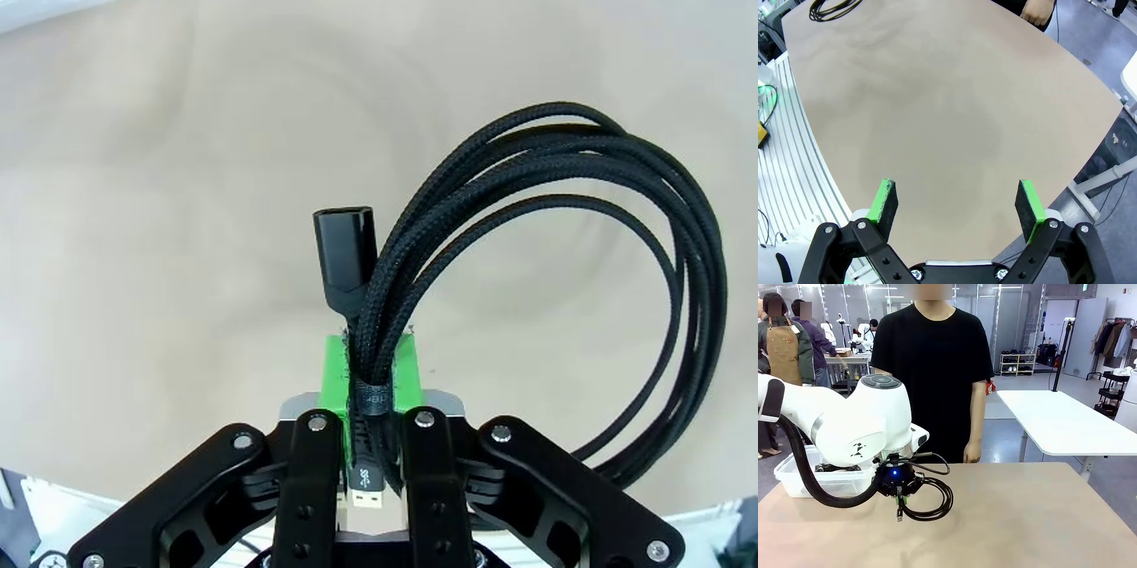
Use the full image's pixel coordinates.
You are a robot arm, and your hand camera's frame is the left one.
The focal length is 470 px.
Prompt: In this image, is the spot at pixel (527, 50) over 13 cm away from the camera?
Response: yes

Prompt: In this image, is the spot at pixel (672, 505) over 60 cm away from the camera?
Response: no

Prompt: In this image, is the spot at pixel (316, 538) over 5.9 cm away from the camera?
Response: yes

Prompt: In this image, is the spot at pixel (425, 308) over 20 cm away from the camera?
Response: yes

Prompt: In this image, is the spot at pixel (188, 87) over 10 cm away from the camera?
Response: yes

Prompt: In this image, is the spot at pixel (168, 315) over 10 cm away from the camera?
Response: yes

